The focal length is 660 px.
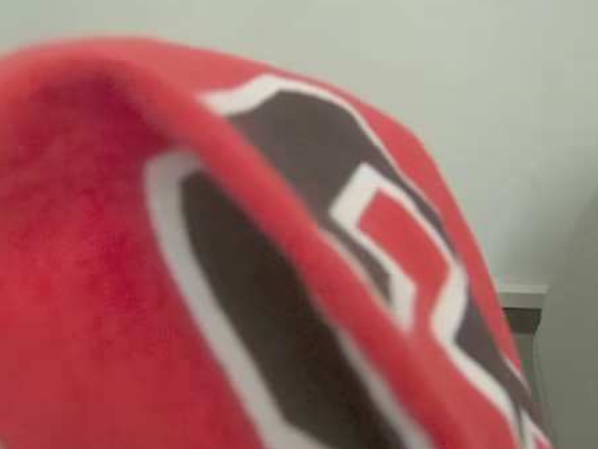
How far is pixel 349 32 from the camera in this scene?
58.1 cm

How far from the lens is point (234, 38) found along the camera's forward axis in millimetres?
595

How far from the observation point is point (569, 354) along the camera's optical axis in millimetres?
504

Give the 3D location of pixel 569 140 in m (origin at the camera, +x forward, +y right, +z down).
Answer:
(0.616, 0.250, -0.077)

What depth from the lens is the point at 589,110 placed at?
597 mm

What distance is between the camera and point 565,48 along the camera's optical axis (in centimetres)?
56.7

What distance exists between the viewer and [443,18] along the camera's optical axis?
0.565m

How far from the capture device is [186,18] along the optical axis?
59.0cm

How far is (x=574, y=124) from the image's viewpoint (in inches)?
23.85

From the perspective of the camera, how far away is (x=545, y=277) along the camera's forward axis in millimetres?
707
